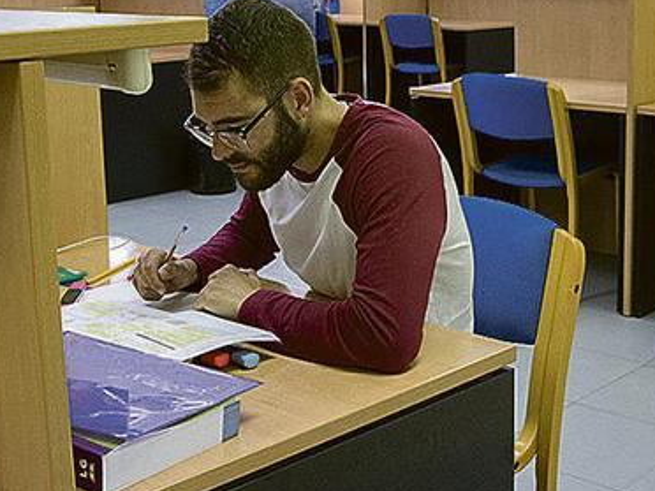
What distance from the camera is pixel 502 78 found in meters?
3.88

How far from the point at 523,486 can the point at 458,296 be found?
929mm

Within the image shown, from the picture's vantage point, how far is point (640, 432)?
2.89 m

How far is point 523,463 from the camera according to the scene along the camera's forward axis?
169 cm

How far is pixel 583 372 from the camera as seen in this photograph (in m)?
3.31

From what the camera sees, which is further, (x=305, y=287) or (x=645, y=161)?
(x=645, y=161)

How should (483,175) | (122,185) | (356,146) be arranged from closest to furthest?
(356,146), (483,175), (122,185)

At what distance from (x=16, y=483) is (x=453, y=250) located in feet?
2.79

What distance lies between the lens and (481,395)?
139cm

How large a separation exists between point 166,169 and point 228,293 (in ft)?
14.6

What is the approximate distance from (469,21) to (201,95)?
514cm

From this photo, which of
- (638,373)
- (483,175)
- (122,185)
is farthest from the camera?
(122,185)

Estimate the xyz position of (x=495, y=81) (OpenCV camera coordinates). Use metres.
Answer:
(0.55, -0.53, 3.88)

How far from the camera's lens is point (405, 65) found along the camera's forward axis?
21.3 feet

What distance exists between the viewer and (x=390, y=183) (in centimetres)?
152

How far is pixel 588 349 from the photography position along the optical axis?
11.4 ft

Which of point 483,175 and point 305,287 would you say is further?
point 483,175

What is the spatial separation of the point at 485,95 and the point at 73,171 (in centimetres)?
205

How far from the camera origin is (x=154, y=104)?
5.83 metres

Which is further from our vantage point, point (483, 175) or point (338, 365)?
point (483, 175)

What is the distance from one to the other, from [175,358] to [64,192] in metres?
0.86

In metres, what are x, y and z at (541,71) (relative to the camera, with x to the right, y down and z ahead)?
(0.81, -0.66, 4.51)

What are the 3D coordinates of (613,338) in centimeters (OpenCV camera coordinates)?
(85, 28, 359)
